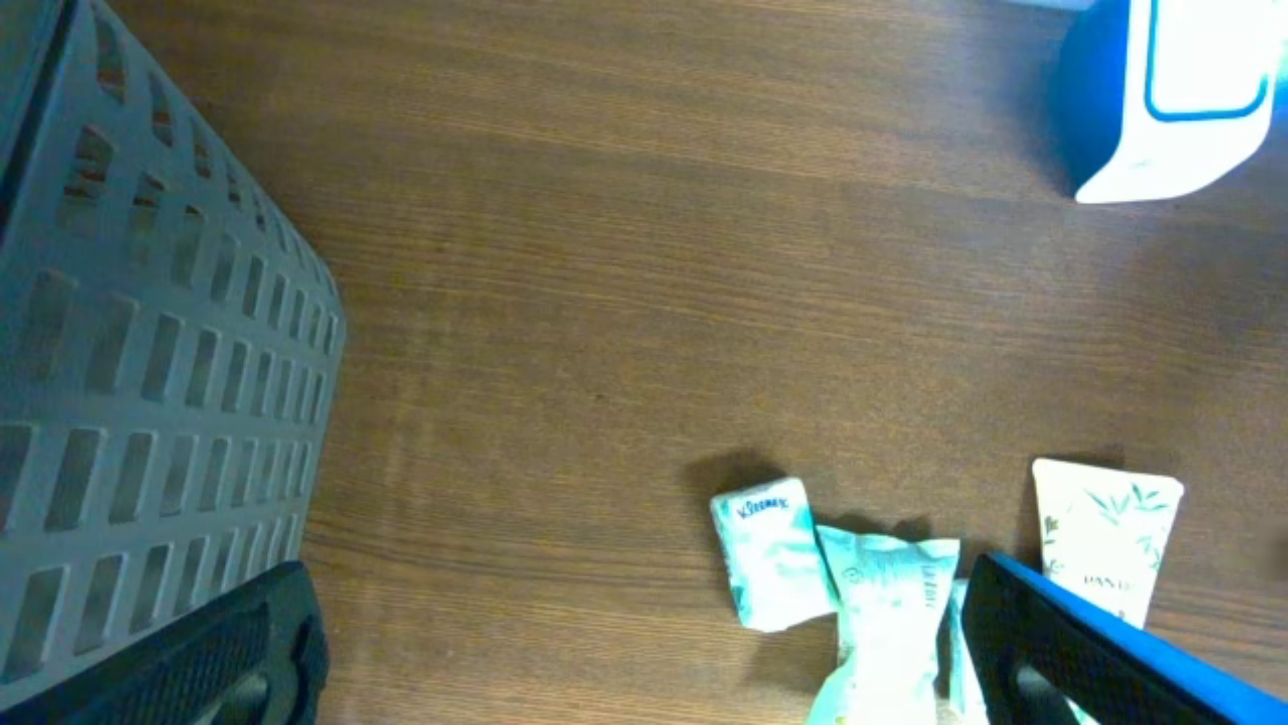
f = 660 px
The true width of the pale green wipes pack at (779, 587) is 4.8 centimeters.
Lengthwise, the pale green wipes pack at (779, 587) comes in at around 7.7 centimeters.
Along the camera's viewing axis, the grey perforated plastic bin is 20.7 centimeters out.
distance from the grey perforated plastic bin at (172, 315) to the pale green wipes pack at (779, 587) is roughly 30.2 centimeters
